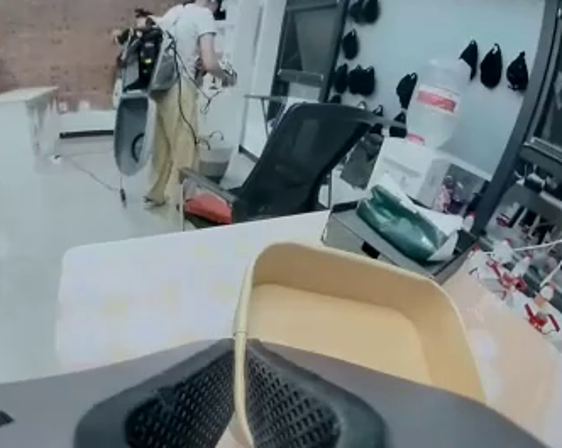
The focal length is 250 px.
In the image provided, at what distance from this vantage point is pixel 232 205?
866 millimetres

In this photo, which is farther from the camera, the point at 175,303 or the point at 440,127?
the point at 440,127

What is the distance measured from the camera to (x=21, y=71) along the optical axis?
2.30 m

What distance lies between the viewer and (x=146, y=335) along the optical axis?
0.816ft

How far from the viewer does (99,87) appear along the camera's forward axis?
10.198 ft

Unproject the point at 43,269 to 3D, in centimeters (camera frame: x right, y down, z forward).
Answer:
(-157.1, 32.6, 127.2)

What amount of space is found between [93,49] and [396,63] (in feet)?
13.60

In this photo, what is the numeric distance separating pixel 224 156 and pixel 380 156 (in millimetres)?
1599

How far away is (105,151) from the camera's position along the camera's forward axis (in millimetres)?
2916

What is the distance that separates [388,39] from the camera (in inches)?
82.19

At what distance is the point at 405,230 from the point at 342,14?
9.889 ft

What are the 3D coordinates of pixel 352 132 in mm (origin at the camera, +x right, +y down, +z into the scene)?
(268, -330, 909)

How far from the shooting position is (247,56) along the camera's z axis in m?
3.15

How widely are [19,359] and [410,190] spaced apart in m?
2.35

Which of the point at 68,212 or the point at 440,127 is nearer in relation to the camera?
the point at 440,127

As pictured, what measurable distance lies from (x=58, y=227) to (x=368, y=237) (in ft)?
7.42

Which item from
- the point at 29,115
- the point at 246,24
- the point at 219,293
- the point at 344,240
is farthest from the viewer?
the point at 246,24

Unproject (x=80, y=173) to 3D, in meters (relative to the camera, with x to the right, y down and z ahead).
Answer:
(-2.242, -0.574, 2.329)

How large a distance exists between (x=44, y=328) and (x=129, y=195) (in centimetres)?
153.5

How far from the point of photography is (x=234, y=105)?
3.47m

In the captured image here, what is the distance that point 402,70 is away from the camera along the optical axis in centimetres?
206.8

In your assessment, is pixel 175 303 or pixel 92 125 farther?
pixel 92 125

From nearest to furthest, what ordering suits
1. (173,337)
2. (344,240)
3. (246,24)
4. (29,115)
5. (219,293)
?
1. (173,337)
2. (219,293)
3. (344,240)
4. (29,115)
5. (246,24)
